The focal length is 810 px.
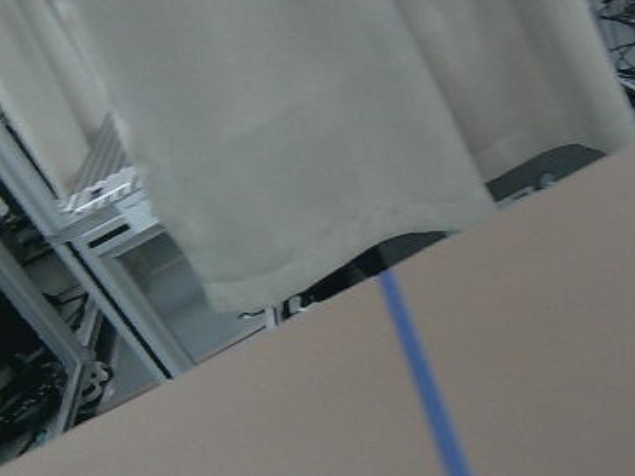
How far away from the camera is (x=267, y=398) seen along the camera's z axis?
1.569 feet

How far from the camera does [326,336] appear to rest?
50.2cm

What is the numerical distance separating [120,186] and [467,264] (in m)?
0.737

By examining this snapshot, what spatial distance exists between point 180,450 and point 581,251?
25.9 centimetres

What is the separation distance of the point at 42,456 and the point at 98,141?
982 millimetres

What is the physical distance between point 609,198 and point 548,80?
0.629 meters

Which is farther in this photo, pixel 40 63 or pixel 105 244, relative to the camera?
pixel 40 63

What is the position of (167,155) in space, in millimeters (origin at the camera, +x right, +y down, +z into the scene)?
(-190, -106, 1056)

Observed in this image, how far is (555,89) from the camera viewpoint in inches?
41.61

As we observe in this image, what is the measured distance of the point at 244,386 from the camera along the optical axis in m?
0.502

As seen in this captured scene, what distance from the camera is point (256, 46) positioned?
1.022m

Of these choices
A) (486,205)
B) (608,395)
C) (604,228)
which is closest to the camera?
(608,395)

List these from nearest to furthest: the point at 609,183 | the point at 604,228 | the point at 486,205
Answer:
the point at 604,228 → the point at 609,183 → the point at 486,205

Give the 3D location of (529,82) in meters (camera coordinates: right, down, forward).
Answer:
(0.286, -0.210, 1.072)

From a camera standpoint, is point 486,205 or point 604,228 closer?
point 604,228

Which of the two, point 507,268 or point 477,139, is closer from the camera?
point 507,268

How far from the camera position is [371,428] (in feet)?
1.336

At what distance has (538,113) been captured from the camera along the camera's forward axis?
1.095 meters

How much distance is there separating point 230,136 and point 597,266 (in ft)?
2.321

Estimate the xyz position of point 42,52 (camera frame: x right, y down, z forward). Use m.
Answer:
(-0.456, -0.309, 1.398)

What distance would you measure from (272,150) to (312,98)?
88 mm

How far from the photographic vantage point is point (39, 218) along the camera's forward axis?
1092 millimetres

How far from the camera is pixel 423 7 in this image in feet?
3.332
